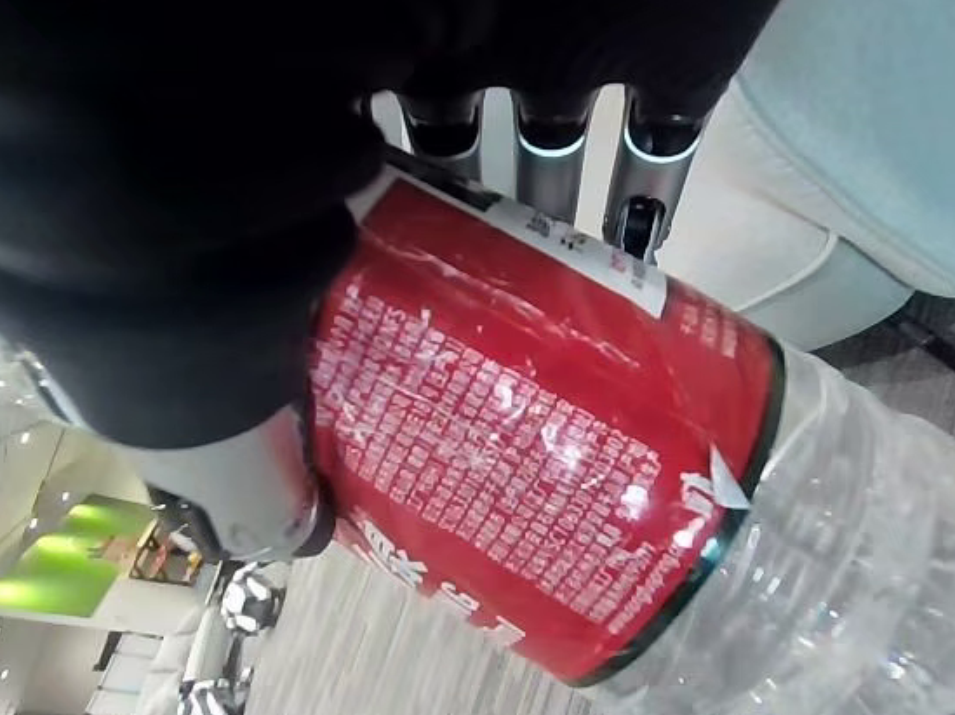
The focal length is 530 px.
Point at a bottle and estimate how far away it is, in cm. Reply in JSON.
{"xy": [649, 494], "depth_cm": 7.1}
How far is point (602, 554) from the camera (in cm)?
7.2
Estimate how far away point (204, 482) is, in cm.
6.8
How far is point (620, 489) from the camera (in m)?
0.071
